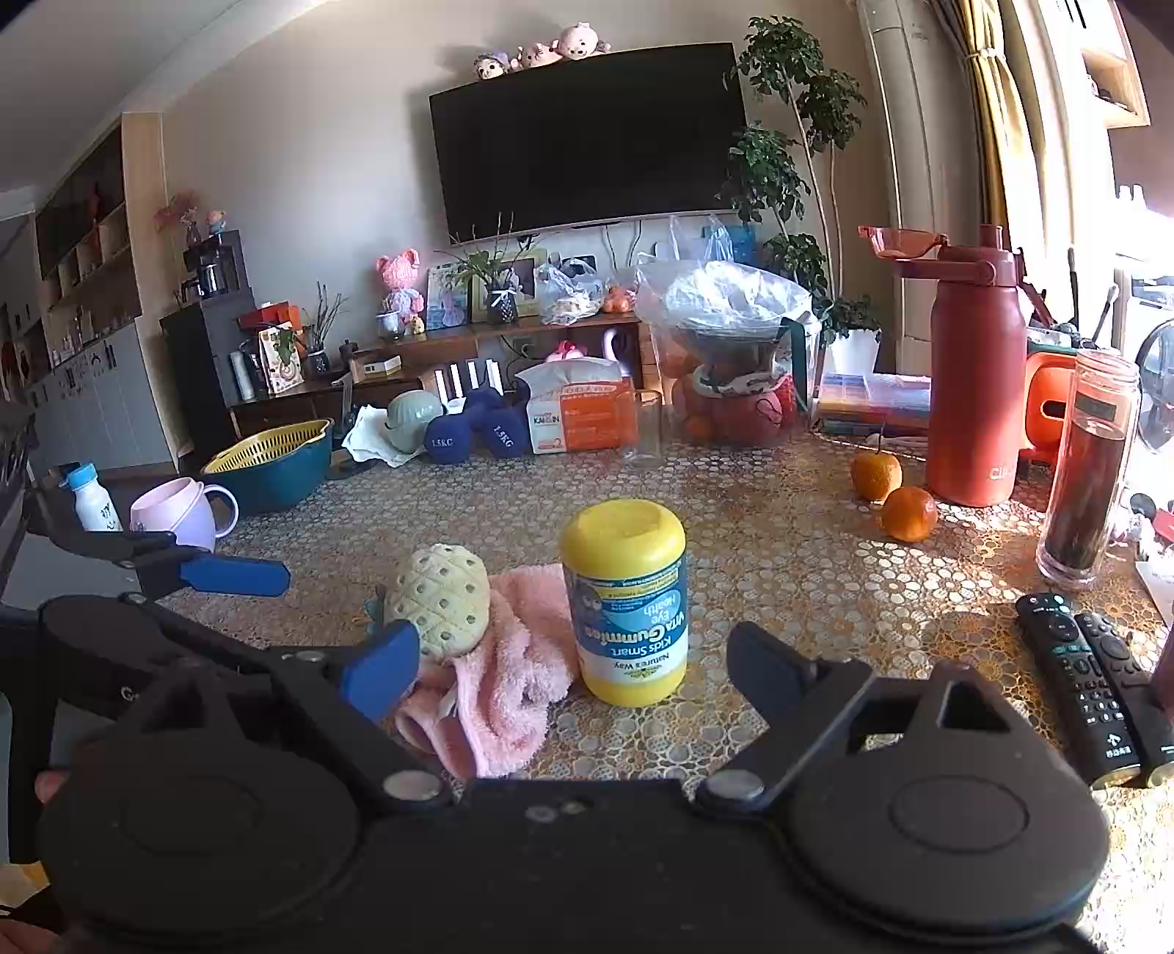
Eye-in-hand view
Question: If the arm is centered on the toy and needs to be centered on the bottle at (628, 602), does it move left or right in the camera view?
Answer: right

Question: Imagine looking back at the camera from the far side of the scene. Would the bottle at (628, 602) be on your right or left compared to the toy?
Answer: left

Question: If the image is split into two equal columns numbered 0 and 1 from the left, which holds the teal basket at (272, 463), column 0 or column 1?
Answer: column 0

